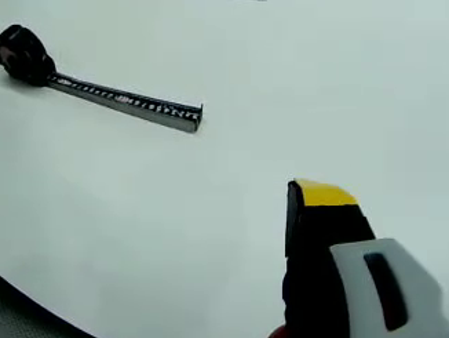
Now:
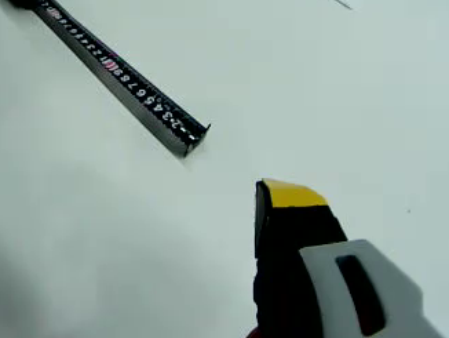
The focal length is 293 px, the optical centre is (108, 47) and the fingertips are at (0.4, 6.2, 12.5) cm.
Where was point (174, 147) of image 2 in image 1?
[186, 128]
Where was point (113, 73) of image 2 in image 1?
[127, 103]
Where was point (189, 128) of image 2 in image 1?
[191, 113]
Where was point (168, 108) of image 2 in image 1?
[172, 107]
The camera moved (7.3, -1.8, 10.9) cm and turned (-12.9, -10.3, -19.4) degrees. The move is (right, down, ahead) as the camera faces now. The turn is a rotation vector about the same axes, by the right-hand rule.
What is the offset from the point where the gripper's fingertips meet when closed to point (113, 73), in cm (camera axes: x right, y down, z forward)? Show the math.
In image 1: (127, 103)
Lens distortion: small
Without the rotation = (127, 103) rotated by (12.9, 10.3, 19.4) degrees = (170, 50)
Parallax in x = 170 − 113 = 57 px
Pixels from centre = 170 − 108 = 62 px
Depth = (focal length × move right − pixels from centre × move ahead) ÷ parallax = (293 × 7.3 − 62 × 10.9) ÷ 57 = (2138.9 − 675.8) ÷ 57 = 1463.1 ÷ 57 = 25.7 cm
Right of the camera = (x − centre x) × depth ÷ focal length = (113 − 108) × 25.7 ÷ 293 = 0.4 cm
Down from the camera = (y − centre y) × depth ÷ focal length = (73 − 47) × 25.7 ÷ 293 = 2.3 cm
Offset = (right, down, depth) − fingertips = (0.4, 2.3, 25.7) − (0.4, 6.2, 12.5) = (0.0, -3.9, 13.2) cm
Between the fingers? no
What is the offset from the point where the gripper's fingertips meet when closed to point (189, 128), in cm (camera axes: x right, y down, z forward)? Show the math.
In image 1: (191, 113)
Lens distortion: small
Without the rotation = (191, 113) rotated by (12.9, 10.3, 19.4) degrees = (230, 82)
Parallax in y = 82 − 128 = -46 px
Pixels from centre = 82 − 47 = 35 px
Depth = (focal length × move down − pixels from centre × move ahead) ÷ parallax = (293 × (-1.8) − 35 × 10.9) ÷ (-46) = (-527.4 − 381.5) ÷ (-46) = -908.9 ÷ (-46) = 19.8 cm
Right of the camera ≈ 5.8 cm
Down from the camera ≈ 5.8 cm
Offset = (right, down, depth) − fingertips = (5.8, 5.8, 19.8) − (0.4, 6.2, 12.5) = (5.4, -0.4, 7.3) cm
Between the fingers? no
